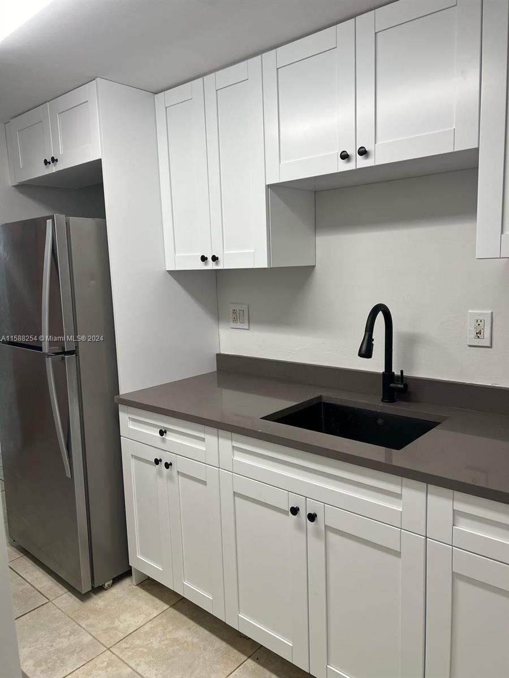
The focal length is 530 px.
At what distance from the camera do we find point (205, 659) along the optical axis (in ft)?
6.34

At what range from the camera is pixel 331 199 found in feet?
7.06

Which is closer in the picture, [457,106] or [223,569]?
[457,106]

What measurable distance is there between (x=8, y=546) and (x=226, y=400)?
1.66m

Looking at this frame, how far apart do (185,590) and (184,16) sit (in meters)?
2.08

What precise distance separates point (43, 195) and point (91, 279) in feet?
3.02

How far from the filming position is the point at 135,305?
90.4 inches

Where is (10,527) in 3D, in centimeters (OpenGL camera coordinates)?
(-127, -98, -274)

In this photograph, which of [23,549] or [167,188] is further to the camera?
[23,549]

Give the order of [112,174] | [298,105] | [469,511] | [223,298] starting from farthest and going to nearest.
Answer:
[223,298] → [112,174] → [298,105] → [469,511]

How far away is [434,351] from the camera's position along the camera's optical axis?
1.93 meters

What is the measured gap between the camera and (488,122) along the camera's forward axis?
4.63 ft

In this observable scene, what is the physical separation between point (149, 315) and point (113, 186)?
0.57 metres

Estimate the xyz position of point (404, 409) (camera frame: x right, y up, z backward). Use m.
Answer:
(0.53, -0.25, -1.86)

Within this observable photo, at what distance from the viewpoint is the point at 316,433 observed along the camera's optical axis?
5.34ft

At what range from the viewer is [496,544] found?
48.5 inches

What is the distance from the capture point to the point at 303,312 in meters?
2.32

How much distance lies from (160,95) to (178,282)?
81cm

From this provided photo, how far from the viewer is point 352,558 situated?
4.99 feet

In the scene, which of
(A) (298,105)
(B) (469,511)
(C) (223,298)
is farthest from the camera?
(C) (223,298)

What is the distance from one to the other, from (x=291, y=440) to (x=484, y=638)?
2.27 ft

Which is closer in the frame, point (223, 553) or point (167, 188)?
point (223, 553)

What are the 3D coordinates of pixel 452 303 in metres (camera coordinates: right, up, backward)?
(0.70, 0.13, -1.86)
